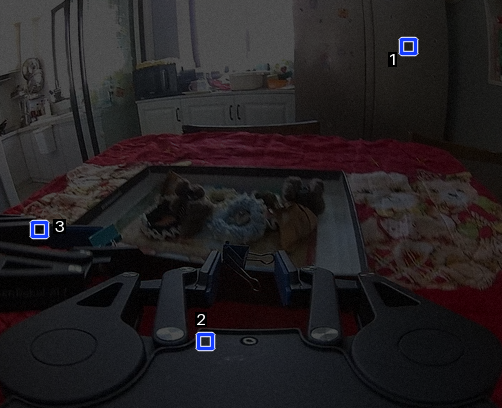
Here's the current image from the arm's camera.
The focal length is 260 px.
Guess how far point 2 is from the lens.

5.6 centimetres

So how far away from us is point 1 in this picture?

102.4 centimetres

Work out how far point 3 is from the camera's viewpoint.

15.1 centimetres

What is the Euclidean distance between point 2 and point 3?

17.7 centimetres

